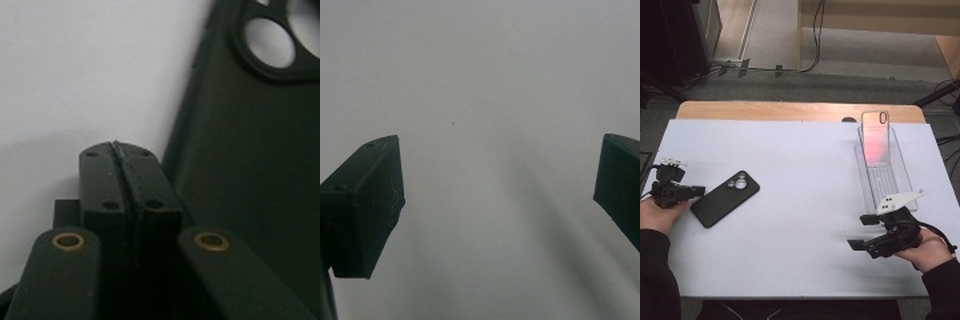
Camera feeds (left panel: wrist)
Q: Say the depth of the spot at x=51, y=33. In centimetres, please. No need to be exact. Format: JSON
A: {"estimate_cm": 12}
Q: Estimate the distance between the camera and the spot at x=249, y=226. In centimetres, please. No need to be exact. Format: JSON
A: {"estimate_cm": 11}
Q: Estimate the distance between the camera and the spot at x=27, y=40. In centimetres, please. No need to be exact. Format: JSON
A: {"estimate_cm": 12}
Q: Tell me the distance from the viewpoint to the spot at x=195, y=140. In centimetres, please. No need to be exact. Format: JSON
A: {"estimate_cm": 11}
